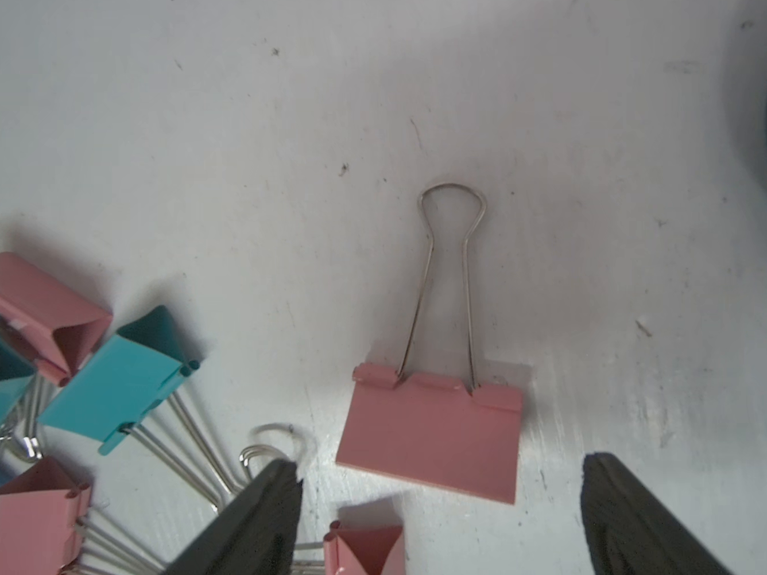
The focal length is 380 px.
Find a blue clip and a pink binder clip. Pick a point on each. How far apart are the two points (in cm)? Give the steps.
Blue clip: at (136, 369), depth ~ 12.4 cm
Pink binder clip: at (431, 431), depth ~ 10.6 cm
Offset across the image ~ 9.4 cm
Depth offset = 12.4 - 10.6 = 1.8 cm
Distance = sqrt(offset across the image**2 + depth offset**2) = sqrt(9.4**2 + 1.8**2) = 9.6 cm
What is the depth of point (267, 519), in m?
0.076
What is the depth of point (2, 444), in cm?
15.7
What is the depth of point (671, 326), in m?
0.103
